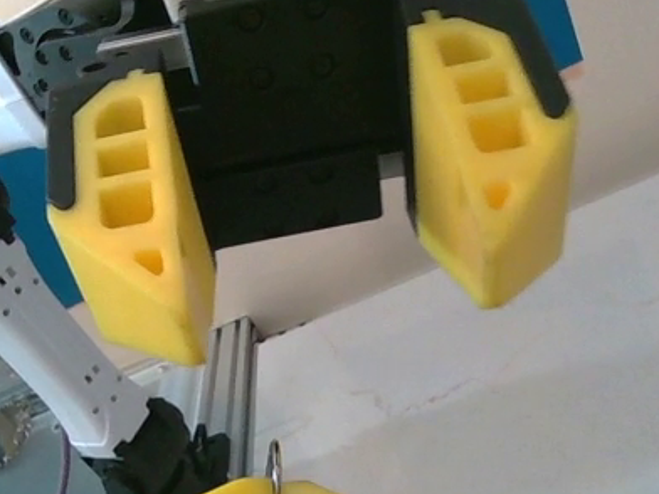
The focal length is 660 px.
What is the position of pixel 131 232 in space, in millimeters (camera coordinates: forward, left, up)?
(119, 36, 3)

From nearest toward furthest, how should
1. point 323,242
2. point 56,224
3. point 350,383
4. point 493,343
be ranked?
point 56,224
point 493,343
point 350,383
point 323,242

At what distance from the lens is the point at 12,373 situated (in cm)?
108.2

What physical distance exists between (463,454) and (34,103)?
0.43m

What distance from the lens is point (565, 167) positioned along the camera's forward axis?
128 mm

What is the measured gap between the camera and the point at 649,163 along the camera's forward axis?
81.6 centimetres

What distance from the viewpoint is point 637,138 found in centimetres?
79.8

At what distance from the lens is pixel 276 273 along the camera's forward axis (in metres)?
0.86

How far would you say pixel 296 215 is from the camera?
0.19 m

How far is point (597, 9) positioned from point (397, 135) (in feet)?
2.09

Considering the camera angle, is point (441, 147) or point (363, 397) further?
point (363, 397)

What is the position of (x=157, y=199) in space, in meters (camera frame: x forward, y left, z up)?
(0.123, 0.033, 0.009)

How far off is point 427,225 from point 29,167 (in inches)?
27.78

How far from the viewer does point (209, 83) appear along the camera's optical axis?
16.4 cm

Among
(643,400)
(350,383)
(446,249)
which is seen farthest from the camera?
(350,383)

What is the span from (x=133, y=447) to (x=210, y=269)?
42.5 centimetres

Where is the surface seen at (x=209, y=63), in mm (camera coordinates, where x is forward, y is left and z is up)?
(161, 29, 45)

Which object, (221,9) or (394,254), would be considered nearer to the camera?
(221,9)

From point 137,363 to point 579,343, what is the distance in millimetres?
581

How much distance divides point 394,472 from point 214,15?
0.49 meters

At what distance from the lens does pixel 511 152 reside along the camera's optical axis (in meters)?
0.12

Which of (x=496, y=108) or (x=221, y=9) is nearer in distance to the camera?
(x=496, y=108)

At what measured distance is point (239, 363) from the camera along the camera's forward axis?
80.8cm
